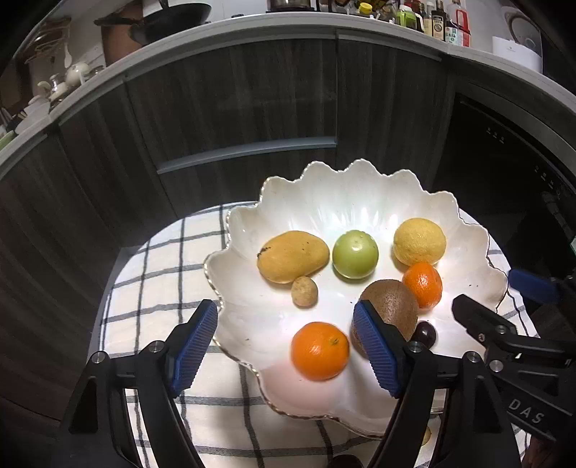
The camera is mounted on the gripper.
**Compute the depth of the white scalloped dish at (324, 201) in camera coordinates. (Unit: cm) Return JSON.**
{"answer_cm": 27.2}

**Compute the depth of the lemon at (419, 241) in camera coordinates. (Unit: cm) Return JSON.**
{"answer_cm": 19.1}

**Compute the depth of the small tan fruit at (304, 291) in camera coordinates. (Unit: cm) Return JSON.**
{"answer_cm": 19.6}

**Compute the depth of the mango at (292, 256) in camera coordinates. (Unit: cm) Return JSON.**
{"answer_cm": 20.7}

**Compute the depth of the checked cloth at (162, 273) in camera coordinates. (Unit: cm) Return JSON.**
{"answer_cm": 25.8}

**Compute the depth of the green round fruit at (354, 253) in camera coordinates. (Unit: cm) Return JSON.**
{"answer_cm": 20.2}

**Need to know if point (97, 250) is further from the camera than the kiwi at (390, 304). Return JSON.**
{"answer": true}

